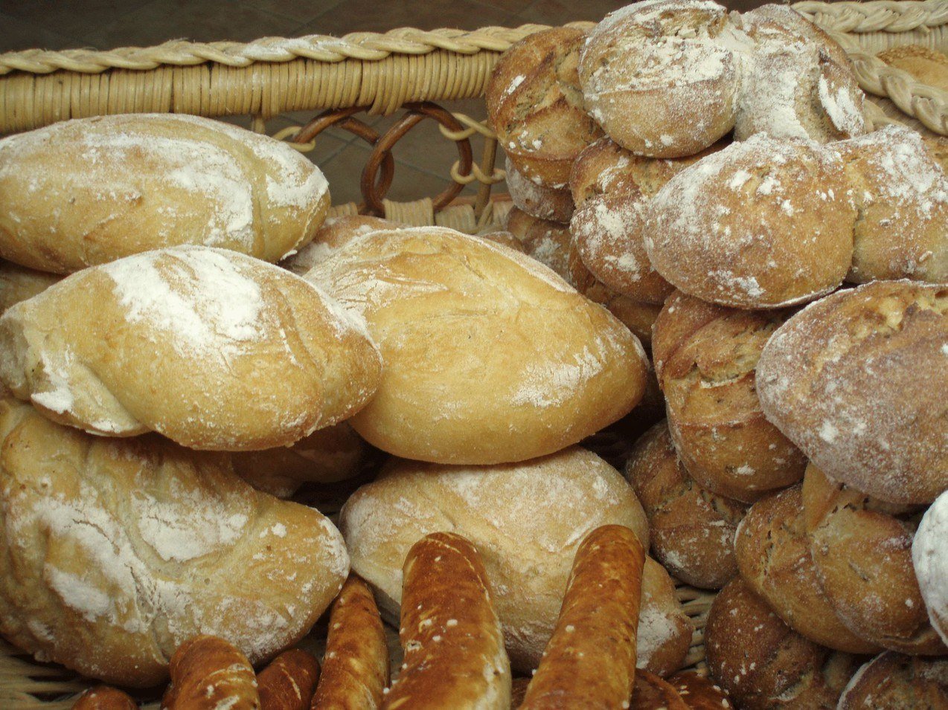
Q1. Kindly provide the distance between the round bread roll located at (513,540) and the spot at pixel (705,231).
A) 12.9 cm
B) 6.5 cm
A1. A

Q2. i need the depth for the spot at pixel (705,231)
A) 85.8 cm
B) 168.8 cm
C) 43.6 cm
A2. C

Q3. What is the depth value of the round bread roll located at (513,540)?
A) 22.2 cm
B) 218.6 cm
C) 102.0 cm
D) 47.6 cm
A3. D

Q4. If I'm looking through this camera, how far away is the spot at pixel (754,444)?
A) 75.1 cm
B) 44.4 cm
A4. B

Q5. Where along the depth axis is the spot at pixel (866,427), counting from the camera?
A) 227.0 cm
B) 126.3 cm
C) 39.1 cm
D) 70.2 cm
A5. C

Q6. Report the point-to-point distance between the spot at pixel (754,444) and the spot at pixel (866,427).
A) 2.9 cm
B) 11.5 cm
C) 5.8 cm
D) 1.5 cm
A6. C

